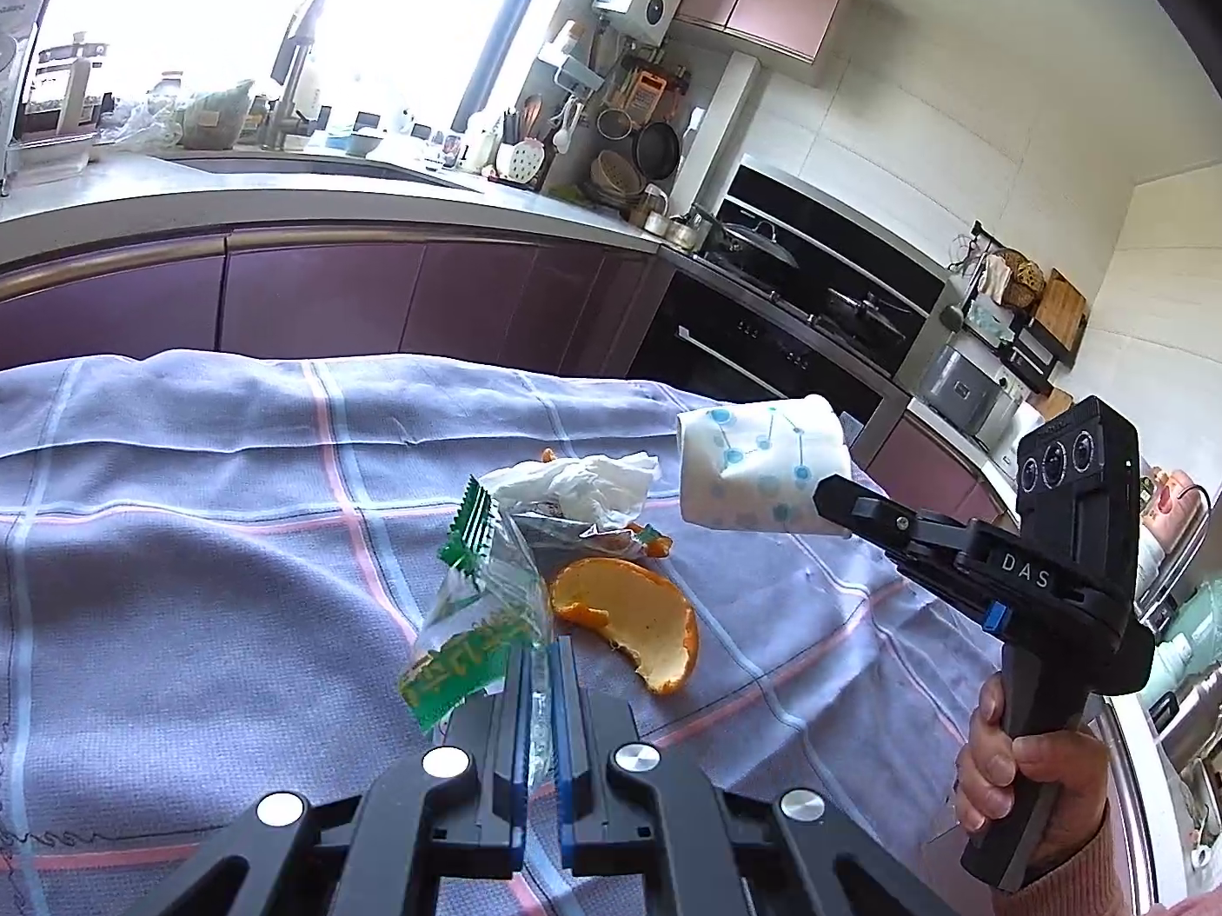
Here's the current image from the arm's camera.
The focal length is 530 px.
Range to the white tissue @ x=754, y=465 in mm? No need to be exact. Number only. 217
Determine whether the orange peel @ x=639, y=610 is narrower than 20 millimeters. no
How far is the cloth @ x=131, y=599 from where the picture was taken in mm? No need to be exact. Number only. 163
